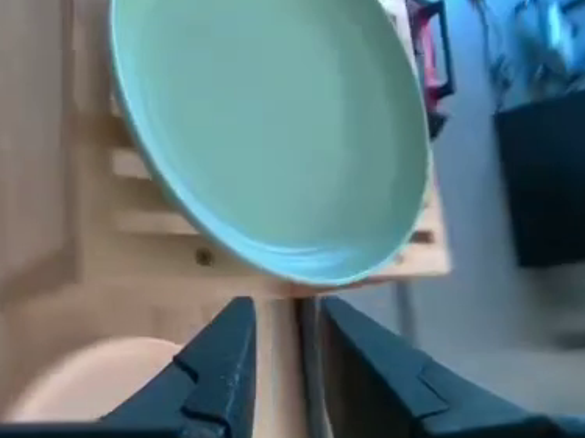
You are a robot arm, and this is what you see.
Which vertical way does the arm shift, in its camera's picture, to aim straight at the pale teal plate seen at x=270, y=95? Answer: Up.
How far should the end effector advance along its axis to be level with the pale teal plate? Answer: 7.5 inches.
